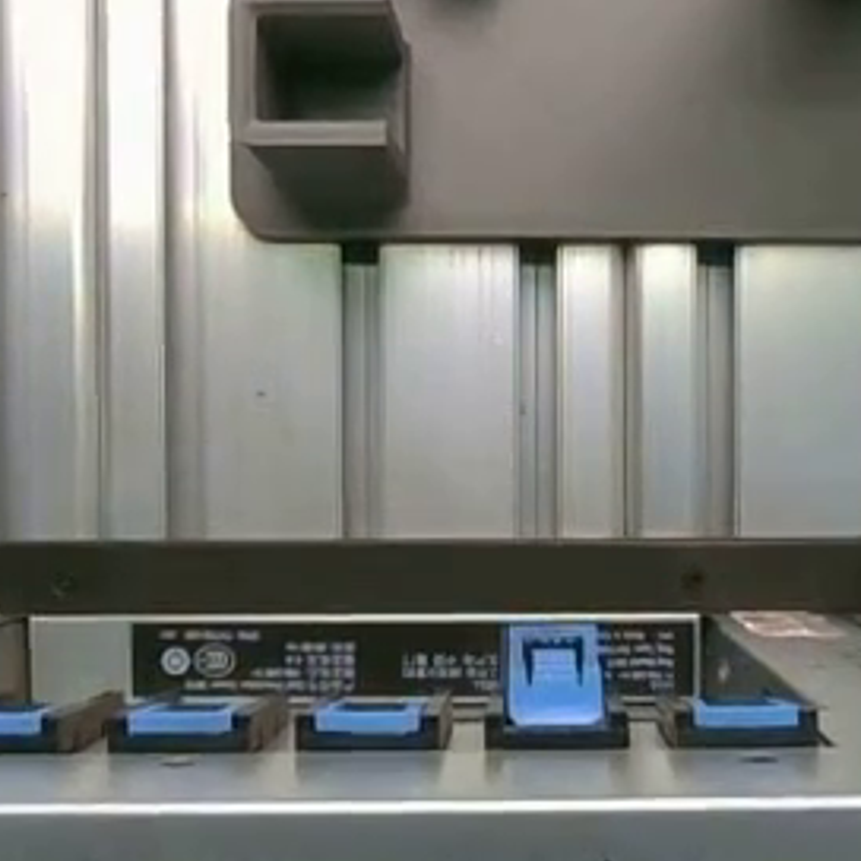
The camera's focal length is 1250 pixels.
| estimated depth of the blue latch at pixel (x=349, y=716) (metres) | 0.134 |
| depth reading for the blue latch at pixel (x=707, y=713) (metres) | 0.134 |
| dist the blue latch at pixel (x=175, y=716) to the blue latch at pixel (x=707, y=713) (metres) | 0.057 |
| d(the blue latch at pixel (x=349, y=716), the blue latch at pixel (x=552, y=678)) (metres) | 0.025 |
